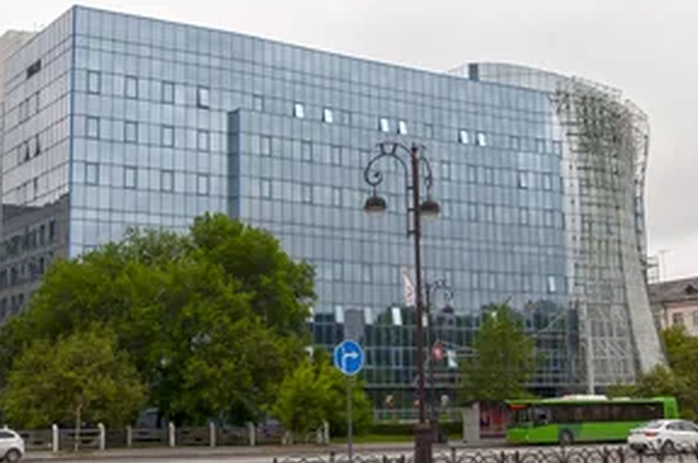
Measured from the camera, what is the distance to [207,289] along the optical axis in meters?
71.6

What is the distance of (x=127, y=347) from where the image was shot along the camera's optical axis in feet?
232

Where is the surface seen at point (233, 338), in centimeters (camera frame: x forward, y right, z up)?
(7067, -694, -637)

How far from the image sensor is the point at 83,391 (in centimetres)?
6219

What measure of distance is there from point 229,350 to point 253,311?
276 inches

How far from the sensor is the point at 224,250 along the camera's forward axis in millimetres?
76563

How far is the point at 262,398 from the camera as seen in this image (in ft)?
232

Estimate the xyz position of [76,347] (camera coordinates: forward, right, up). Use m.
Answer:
(63.68, -14.86, -6.33)

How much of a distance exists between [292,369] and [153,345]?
840 cm

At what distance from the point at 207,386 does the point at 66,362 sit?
971 cm

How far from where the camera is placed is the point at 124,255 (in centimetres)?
7823

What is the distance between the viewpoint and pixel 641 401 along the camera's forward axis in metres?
72.0

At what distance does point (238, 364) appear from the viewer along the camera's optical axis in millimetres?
70118

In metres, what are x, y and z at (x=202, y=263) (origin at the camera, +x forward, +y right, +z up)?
(72.66, -9.12, -1.95)

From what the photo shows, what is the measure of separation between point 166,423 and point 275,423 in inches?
321

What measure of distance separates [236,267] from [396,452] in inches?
821

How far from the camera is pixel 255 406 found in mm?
70991

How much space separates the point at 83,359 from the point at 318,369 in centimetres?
1465
